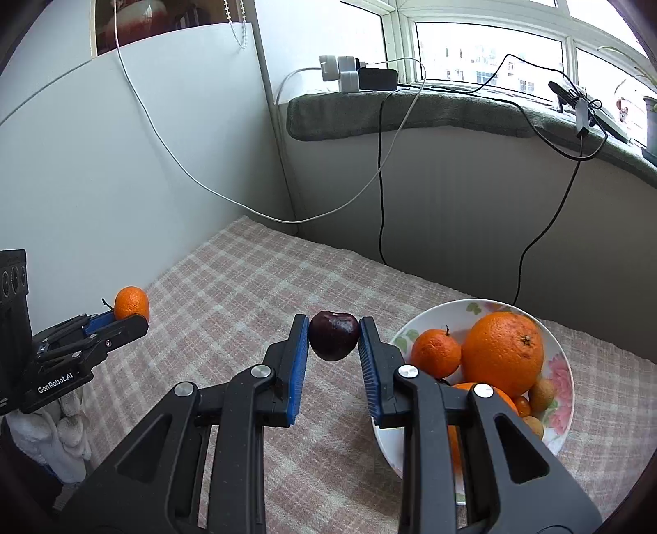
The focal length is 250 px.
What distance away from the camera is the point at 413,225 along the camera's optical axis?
387 mm

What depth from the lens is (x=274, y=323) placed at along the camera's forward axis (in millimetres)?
265

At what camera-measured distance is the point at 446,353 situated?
15.7cm

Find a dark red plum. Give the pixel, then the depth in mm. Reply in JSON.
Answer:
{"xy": [334, 335], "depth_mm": 108}

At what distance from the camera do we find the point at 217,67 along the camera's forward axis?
0.318 metres

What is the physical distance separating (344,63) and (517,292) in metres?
0.469

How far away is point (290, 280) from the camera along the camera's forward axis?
0.315 meters

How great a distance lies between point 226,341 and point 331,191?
1.076 ft

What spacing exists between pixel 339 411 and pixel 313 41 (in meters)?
0.691

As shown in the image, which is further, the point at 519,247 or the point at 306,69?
the point at 306,69

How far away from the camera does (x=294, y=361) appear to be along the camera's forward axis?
3.22 inches

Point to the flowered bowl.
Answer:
(563, 369)

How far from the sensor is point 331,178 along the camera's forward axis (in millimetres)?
448

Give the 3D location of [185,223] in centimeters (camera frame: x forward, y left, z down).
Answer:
(38.9, 25.3, -6.3)

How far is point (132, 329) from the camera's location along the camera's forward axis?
142 mm

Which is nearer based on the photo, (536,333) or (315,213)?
(536,333)

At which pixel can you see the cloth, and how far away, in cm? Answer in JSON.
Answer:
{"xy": [246, 279], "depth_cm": 32.8}

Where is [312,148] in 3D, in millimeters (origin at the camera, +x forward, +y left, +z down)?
(440, 33, -207)

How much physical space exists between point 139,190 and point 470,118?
482 millimetres

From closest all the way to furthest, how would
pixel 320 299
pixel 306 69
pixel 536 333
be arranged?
pixel 536 333 → pixel 320 299 → pixel 306 69
